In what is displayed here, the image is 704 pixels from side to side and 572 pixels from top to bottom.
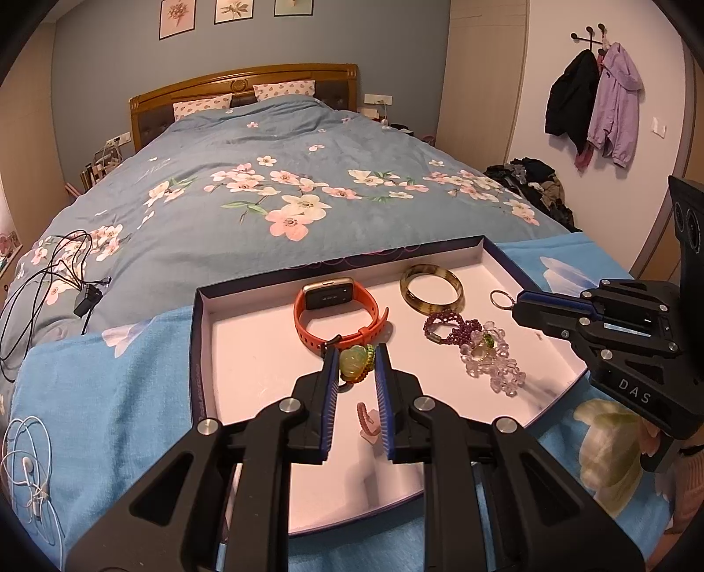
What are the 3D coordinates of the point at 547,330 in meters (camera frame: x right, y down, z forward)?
(0.112, 0.027, 0.128)

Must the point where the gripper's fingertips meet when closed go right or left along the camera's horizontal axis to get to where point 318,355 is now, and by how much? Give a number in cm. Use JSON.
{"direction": "left", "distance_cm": 2.7}

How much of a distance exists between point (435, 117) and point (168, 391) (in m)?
2.79

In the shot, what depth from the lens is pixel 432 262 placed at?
0.889ft

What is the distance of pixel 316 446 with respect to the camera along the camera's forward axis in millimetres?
66

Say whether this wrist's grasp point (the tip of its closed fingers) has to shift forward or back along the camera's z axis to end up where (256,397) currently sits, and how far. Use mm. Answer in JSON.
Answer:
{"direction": "forward", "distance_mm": 34}

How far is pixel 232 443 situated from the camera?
0.07 metres

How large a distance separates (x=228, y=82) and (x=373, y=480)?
2.20m

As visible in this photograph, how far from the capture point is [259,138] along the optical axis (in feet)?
3.35

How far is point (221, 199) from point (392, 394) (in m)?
0.49

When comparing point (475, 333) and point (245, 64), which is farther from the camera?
point (245, 64)

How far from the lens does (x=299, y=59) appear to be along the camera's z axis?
1491 mm

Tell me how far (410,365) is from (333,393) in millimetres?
114

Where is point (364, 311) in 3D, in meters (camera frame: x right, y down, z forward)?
(0.008, 0.023, 0.229)

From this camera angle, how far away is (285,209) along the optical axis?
45.9cm

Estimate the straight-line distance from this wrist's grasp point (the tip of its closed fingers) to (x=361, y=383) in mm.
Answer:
61

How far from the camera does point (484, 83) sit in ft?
4.96

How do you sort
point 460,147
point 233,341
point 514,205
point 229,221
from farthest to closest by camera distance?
point 460,147 > point 514,205 > point 229,221 > point 233,341

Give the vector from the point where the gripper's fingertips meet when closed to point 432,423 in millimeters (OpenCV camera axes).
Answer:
(23, 6, -61)

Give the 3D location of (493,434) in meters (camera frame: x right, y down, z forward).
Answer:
(0.041, 0.044, 0.063)

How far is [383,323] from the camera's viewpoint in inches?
8.11

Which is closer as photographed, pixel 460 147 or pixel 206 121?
pixel 206 121

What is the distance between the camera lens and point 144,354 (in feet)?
0.56

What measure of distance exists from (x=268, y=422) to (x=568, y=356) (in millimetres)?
257

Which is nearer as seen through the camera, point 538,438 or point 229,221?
point 538,438

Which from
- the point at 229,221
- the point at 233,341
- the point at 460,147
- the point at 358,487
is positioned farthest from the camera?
the point at 460,147

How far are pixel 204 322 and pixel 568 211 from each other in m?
1.78
